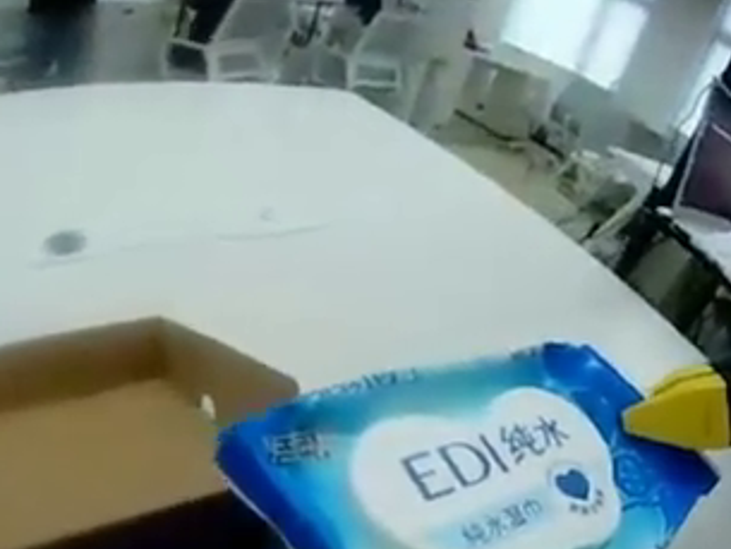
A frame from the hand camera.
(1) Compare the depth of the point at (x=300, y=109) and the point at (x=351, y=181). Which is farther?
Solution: The point at (x=300, y=109)
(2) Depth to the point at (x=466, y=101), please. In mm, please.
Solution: 4653 millimetres
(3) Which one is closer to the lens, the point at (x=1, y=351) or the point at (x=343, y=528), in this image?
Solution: The point at (x=343, y=528)
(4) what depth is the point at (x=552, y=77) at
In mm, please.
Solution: 4447 millimetres
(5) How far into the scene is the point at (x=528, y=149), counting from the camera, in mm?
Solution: 4533 millimetres
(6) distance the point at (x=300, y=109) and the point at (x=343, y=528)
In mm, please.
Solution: 915 millimetres
